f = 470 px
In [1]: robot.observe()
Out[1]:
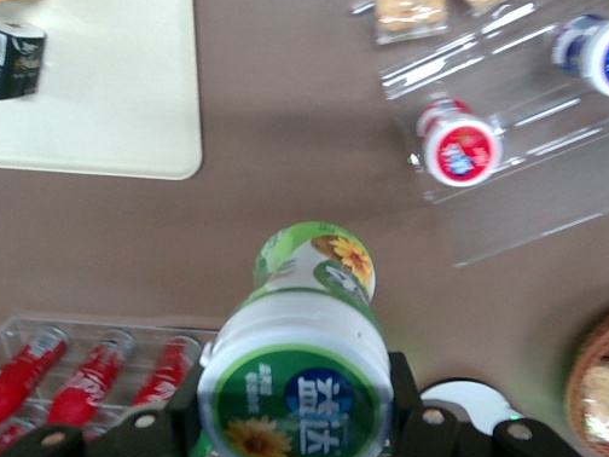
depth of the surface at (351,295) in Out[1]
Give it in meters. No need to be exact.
roughly 0.14 metres
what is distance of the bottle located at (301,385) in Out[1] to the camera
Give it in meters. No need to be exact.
roughly 0.12 metres
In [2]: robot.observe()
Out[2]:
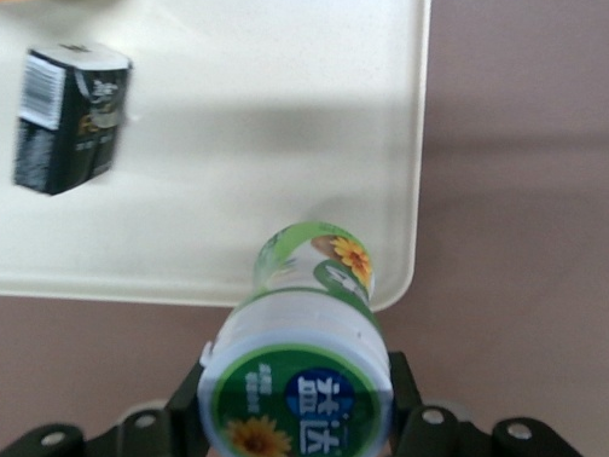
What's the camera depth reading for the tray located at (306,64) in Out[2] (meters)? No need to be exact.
roughly 0.26 metres
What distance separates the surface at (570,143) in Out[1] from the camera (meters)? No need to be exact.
roughly 0.49 metres
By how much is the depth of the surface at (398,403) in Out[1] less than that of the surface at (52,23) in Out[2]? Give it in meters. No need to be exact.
0.15 metres
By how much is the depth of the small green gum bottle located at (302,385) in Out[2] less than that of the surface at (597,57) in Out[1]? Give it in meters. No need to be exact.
0.18 metres
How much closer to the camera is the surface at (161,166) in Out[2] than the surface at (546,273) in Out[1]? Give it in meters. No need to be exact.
0.27 metres
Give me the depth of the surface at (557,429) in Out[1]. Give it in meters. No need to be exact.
roughly 0.68 metres
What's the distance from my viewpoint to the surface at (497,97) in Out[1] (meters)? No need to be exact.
roughly 0.48 metres
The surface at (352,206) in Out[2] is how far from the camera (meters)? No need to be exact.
roughly 0.29 metres
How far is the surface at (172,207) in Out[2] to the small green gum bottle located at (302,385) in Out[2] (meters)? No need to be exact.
roughly 0.21 metres
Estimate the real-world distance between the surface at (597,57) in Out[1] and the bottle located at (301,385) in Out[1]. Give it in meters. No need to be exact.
roughly 0.32 metres
